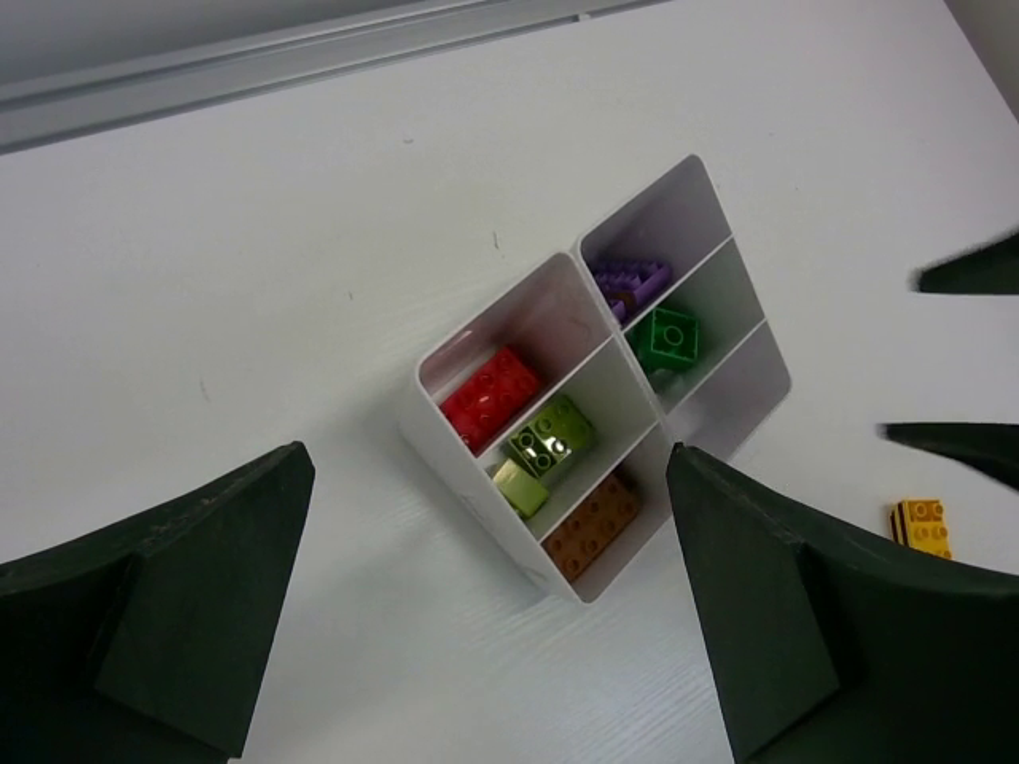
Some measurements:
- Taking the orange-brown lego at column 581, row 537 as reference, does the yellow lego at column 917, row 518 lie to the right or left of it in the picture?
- Right.
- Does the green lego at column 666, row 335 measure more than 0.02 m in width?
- Yes.
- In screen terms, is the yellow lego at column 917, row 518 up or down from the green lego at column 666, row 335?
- Down.
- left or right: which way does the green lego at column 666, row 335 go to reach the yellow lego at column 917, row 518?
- Right.
